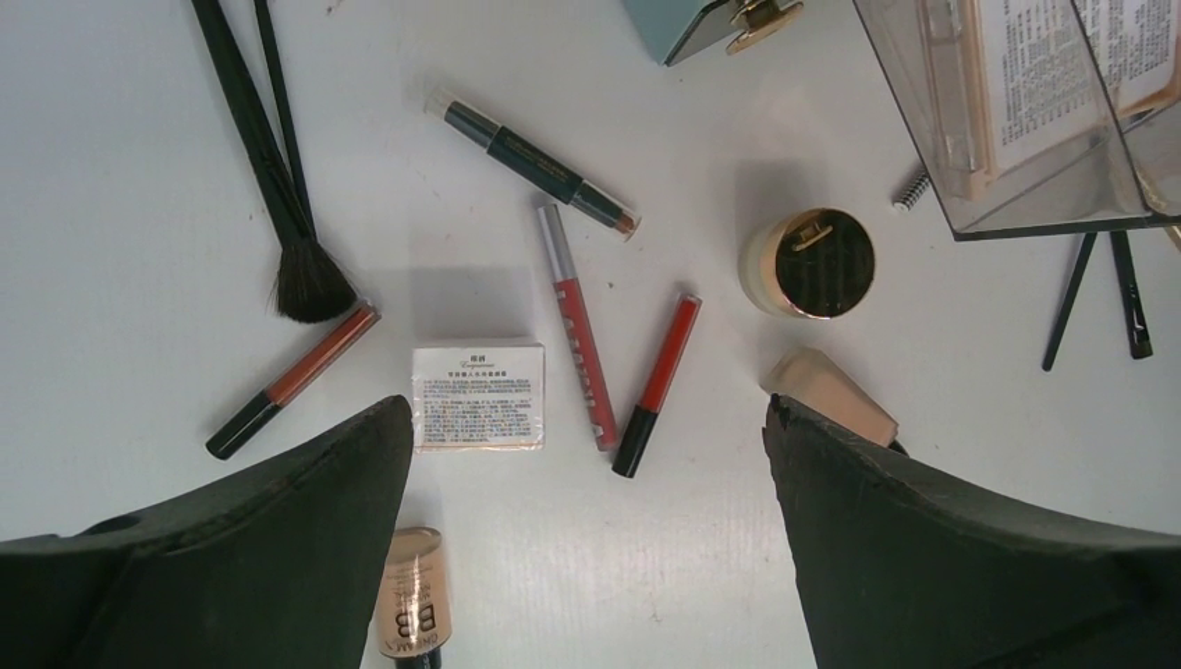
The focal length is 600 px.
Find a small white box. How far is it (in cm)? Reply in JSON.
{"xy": [478, 382], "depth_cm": 26.2}
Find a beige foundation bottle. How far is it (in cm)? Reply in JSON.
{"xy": [411, 595], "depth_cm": 28.5}
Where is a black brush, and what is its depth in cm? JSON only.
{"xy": [314, 289], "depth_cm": 28.7}
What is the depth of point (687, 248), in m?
0.330
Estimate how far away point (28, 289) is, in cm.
28.2
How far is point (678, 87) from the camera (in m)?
0.324
